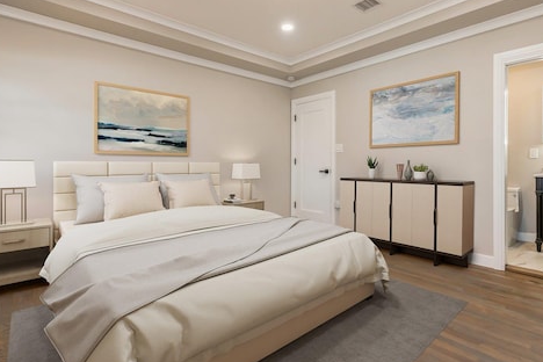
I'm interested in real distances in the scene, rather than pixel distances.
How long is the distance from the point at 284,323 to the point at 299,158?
12.2 feet

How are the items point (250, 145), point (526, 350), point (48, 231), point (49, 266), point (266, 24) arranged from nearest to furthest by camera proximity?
point (526, 350) → point (49, 266) → point (48, 231) → point (266, 24) → point (250, 145)

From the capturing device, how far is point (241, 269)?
1.68 metres

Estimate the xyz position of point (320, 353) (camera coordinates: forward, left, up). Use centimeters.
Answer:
(185, -29, -100)

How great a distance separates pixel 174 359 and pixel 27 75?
3163 millimetres

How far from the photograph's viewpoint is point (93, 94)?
3.37m

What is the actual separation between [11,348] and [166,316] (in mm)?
1329

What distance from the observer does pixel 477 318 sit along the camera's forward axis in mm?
2202

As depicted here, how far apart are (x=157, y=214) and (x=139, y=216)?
13cm

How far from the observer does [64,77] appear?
10.5 feet

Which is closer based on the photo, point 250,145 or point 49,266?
point 49,266

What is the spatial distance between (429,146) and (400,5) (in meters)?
1.66

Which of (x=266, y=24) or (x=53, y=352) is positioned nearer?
(x=53, y=352)

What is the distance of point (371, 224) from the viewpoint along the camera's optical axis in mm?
3942

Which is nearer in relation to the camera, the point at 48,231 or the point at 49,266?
the point at 49,266

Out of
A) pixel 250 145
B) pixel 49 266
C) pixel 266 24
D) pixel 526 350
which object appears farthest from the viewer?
pixel 250 145

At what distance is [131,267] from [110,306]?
35 cm

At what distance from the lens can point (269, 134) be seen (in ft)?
16.7

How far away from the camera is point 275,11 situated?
315cm

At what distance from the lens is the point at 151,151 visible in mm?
3802

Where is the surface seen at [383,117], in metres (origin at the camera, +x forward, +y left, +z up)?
(4.08, -1.54, 0.88)

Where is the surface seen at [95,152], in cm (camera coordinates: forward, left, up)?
(342, 194, 33)

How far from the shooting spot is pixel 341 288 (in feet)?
7.09
